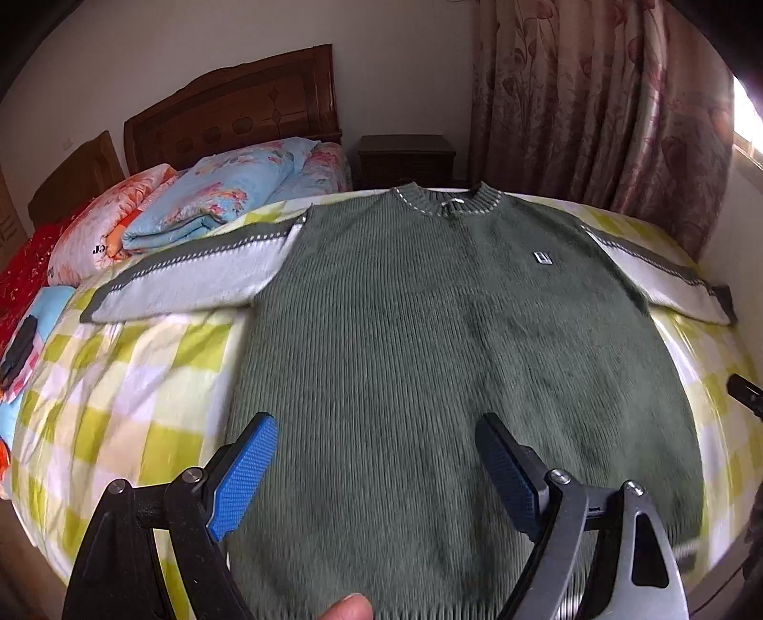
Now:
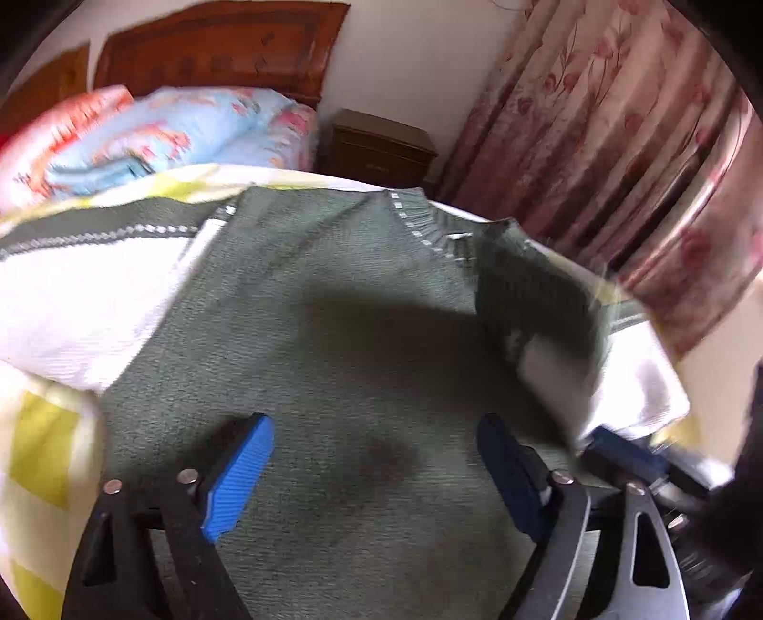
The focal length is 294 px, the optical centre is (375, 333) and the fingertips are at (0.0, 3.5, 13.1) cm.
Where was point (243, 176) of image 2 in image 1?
[303, 203]
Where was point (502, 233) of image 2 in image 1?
[478, 193]
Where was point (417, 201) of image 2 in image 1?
[413, 190]
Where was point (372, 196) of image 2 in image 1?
[384, 195]
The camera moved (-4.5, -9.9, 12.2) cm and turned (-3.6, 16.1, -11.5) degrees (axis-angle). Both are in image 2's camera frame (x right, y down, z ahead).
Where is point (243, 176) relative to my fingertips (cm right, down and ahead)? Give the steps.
In image 1: (303, 203)
Lens distortion: too large to triangulate
Depth by eye ≈ 22.2 cm
Right of the camera ≈ -12.1 cm
Down from the camera ≈ -14.4 cm
From the fingertips = (right, down, depth) − fingertips = (-12.1, -14.4, 22.2) − (0.0, 3.5, 13.1) = (-12.1, -17.9, 9.1) cm
Would the fingertips close on that exact spot? no
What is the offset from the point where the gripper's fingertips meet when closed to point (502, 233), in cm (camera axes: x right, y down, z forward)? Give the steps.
In image 1: (478, 193)
Lens distortion: too large to triangulate
Depth by eye ≈ 24.3 cm
Right of the camera ≈ 11.8 cm
Down from the camera ≈ -9.2 cm
From the fingertips = (right, down, depth) − fingertips = (11.8, -9.2, 24.3) − (0.0, 3.5, 13.1) = (11.8, -12.7, 11.2) cm
Would the fingertips close on that exact spot? no
